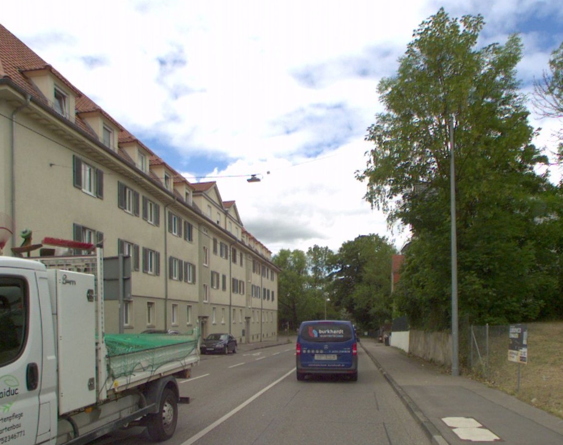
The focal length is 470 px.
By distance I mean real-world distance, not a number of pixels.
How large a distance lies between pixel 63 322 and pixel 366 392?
869 cm

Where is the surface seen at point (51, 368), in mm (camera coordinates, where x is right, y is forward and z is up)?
(-1993, 3841, -1219)

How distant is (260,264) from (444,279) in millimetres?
44722

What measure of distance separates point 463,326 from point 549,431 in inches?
406

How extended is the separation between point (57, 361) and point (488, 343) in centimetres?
1211

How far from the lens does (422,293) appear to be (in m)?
20.8

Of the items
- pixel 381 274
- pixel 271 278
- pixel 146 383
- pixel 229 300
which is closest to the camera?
pixel 146 383

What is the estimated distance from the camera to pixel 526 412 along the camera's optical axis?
7.67 metres

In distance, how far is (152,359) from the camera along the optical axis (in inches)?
230

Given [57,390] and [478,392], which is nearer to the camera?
[57,390]

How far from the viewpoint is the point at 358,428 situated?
22.6 ft

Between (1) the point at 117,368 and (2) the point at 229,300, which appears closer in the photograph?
(1) the point at 117,368

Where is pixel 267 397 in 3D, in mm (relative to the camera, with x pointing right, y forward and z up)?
(-317, 10221, -3871)

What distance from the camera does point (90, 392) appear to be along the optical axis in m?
4.40

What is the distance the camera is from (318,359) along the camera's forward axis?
13.1 m

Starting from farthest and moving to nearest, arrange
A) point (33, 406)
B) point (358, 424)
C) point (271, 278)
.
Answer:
point (271, 278), point (358, 424), point (33, 406)

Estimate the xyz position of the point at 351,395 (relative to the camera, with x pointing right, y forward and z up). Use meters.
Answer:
(1.63, 10.45, -3.88)

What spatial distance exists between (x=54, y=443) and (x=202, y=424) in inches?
141

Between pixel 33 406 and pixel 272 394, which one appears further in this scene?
pixel 272 394

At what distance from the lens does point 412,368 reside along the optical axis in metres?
17.9

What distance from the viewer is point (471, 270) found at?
17.1m

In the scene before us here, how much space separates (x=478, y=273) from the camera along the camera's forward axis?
691 inches

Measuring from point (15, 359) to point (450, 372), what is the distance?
47.9 ft
